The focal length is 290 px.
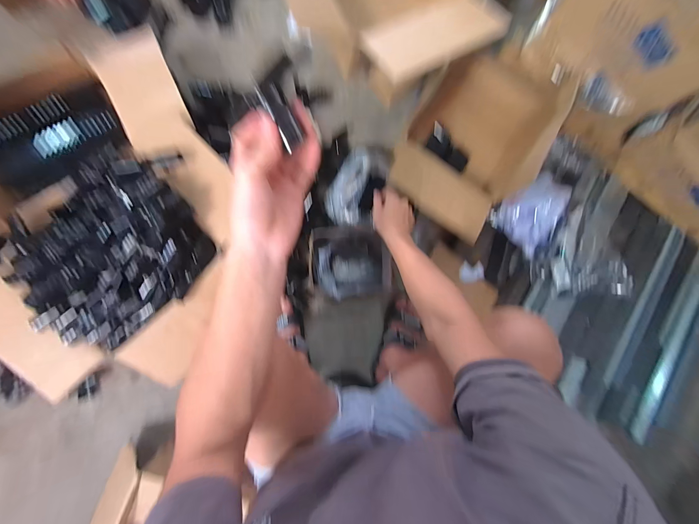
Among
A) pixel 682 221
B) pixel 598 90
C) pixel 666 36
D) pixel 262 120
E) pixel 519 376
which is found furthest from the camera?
pixel 682 221

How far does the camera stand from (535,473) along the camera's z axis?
0.726ft

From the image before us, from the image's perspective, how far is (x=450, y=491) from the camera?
0.25m

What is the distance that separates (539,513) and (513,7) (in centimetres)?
127.6

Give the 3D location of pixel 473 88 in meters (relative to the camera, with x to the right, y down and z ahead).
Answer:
(0.351, -0.495, 0.838)

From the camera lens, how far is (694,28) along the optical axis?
0.54 m

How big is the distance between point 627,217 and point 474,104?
0.56m

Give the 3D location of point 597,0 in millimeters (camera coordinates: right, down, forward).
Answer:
(452, -477, 538)

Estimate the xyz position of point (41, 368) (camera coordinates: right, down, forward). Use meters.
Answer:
(-0.599, 0.206, 0.572)

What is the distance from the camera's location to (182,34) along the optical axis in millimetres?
801

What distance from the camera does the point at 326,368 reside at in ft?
2.62

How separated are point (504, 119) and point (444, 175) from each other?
11.32 inches

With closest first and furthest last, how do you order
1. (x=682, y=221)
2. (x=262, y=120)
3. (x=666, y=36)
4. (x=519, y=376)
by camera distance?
(x=262, y=120)
(x=519, y=376)
(x=666, y=36)
(x=682, y=221)

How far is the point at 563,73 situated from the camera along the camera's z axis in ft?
2.22

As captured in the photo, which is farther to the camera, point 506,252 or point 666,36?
point 506,252

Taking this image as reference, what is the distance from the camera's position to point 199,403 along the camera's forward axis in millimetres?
313

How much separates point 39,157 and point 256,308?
0.86 m

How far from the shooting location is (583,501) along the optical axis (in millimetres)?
201

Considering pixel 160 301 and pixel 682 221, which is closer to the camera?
pixel 160 301

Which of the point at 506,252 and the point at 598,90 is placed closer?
the point at 598,90

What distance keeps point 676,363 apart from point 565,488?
1064 millimetres

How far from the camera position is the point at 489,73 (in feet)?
2.61

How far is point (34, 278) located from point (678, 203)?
1465 mm
